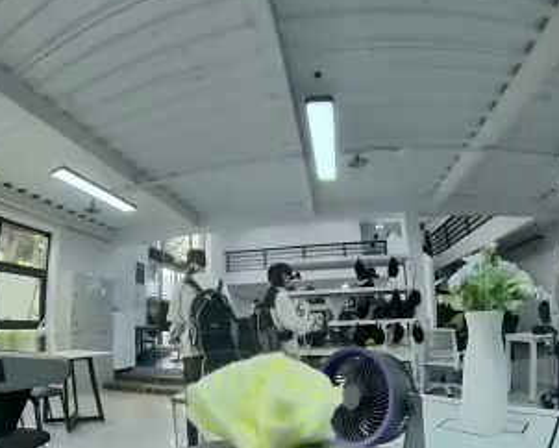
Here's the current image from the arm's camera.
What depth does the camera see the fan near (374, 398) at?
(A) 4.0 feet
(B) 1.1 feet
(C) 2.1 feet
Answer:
B
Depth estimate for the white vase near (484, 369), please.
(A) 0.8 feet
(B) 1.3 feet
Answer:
B
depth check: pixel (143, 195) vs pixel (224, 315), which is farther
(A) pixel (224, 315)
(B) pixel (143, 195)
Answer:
B
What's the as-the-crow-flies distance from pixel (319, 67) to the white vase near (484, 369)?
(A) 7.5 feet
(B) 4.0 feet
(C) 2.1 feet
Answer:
A
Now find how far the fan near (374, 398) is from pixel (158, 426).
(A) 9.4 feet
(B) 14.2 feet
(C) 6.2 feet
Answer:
A
